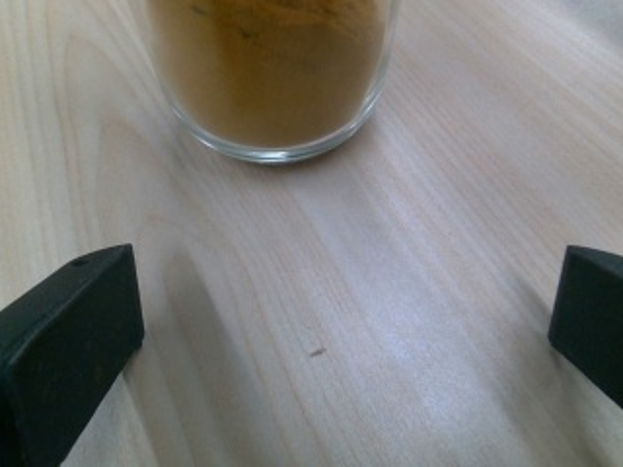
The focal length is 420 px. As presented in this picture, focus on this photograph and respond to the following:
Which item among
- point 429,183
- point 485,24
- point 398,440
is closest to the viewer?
point 398,440

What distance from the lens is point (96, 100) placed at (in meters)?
0.17

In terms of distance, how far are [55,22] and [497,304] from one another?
0.22 metres

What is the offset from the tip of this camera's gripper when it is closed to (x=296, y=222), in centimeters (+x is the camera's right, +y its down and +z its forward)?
(-1.3, -1.0, 3.4)

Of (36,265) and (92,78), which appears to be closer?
(36,265)

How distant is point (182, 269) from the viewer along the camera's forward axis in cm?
13.9

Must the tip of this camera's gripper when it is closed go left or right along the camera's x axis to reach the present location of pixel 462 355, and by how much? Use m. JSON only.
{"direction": "right", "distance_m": 0.037}

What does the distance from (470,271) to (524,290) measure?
0.69 inches

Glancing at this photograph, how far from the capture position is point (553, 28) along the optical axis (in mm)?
190

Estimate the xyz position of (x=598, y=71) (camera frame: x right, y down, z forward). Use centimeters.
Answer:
(12.1, -6.8, 17.8)

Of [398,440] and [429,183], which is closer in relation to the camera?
[398,440]

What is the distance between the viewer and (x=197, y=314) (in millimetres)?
132

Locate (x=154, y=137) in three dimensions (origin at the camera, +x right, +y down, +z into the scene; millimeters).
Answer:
(-61, -38, 164)

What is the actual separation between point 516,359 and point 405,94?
108mm

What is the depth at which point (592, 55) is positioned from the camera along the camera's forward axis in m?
0.18

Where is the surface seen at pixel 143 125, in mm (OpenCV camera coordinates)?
(-67, -43, 167)

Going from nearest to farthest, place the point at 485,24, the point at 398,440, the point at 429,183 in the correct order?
the point at 398,440 → the point at 429,183 → the point at 485,24

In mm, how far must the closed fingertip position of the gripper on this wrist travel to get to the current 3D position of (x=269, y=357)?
39

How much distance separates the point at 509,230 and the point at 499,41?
9.6cm

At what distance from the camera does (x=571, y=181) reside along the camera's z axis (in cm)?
15.2

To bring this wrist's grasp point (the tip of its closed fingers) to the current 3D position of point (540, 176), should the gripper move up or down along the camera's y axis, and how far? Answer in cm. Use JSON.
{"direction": "up", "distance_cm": 2.7}

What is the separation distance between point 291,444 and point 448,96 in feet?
0.46

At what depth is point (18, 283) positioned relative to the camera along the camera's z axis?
136mm

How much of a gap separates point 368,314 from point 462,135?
0.264ft

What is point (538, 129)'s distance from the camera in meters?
0.16

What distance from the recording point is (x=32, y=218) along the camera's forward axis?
14.7cm

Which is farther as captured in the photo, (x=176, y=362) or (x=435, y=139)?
(x=435, y=139)
